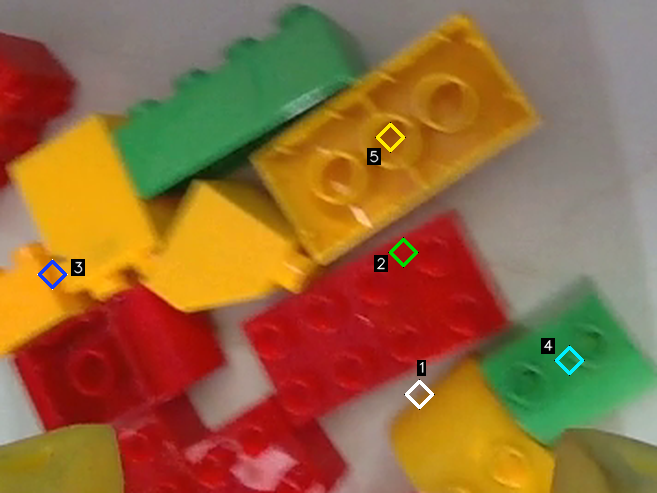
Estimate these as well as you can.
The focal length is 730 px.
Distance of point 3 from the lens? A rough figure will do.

20 centimetres

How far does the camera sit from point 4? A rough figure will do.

16 centimetres

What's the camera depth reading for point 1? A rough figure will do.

20 centimetres

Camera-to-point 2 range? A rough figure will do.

18 centimetres

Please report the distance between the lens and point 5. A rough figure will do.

18 centimetres

